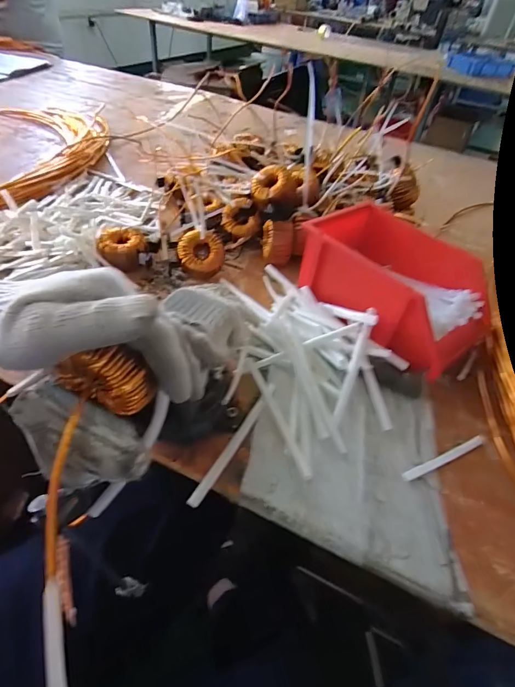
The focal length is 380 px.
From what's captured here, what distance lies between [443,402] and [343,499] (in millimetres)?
197

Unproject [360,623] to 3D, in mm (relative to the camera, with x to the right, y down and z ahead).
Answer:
(279, 762, 1032)

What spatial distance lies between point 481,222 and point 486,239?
1.90 inches

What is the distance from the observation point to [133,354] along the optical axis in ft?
0.849

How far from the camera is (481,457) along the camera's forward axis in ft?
1.389

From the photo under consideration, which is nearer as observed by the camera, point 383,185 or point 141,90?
point 383,185

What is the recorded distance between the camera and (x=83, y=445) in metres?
0.261

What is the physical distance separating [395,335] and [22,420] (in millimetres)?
388

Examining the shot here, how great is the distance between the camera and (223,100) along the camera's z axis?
1357mm

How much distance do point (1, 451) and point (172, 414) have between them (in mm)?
598

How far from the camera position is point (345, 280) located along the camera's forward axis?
50.9 cm

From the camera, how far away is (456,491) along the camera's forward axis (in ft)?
1.280

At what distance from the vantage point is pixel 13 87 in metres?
1.299

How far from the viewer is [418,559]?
1.121ft

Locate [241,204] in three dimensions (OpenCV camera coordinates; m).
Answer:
(-0.027, -0.241, 0.657)

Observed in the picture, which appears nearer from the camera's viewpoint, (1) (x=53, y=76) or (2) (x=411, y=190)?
(2) (x=411, y=190)

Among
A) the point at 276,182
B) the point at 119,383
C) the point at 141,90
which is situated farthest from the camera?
the point at 141,90

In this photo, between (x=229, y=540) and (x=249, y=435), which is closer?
(x=249, y=435)

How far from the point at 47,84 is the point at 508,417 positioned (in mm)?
1716

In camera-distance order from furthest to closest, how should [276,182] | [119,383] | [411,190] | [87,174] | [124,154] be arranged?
1. [124,154]
2. [87,174]
3. [411,190]
4. [276,182]
5. [119,383]

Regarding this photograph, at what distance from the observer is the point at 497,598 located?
0.328 m

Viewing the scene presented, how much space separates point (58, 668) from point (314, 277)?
18.85 inches

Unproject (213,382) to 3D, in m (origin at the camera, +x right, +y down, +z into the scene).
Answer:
(-0.047, 0.042, 0.406)
